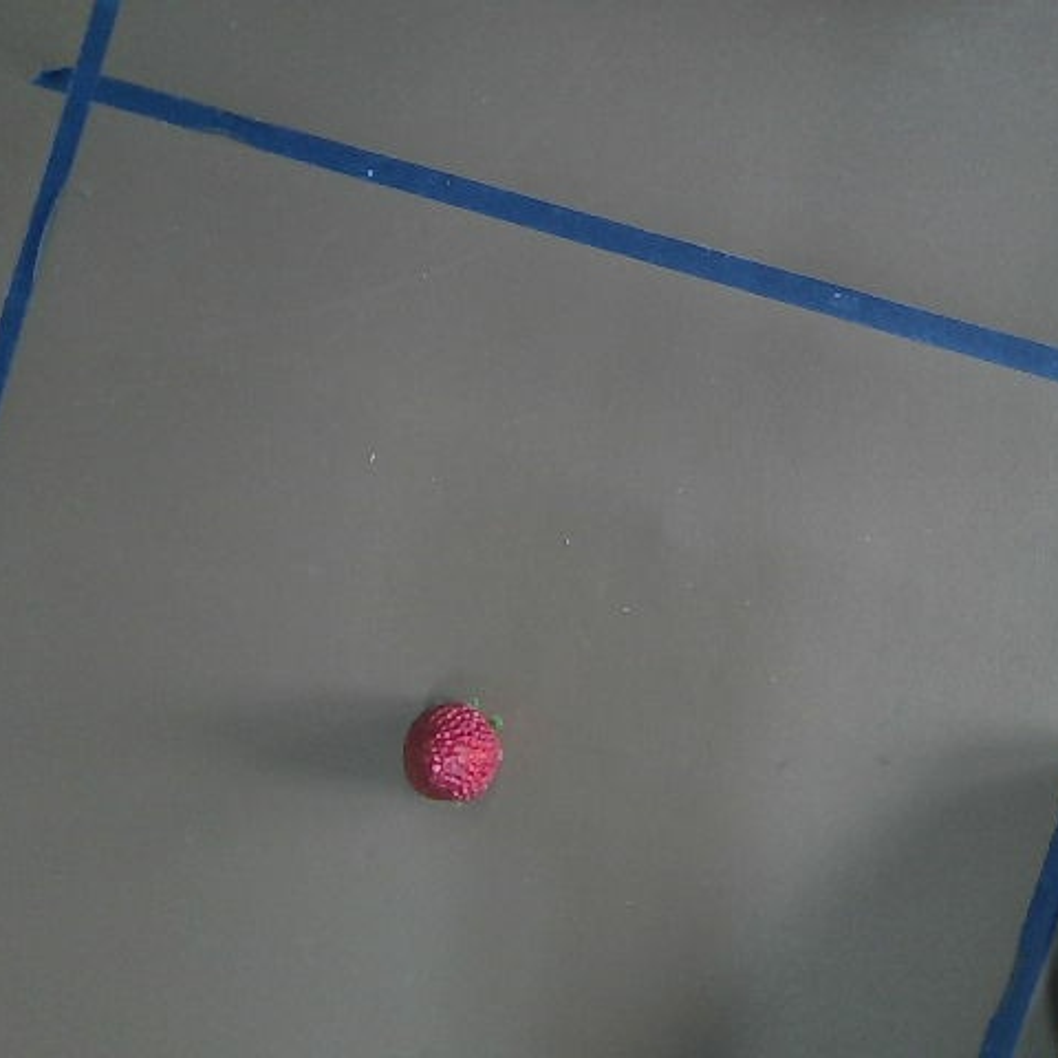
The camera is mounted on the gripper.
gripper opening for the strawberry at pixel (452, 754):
0.03 m.
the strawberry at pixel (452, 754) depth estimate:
0.32 m.
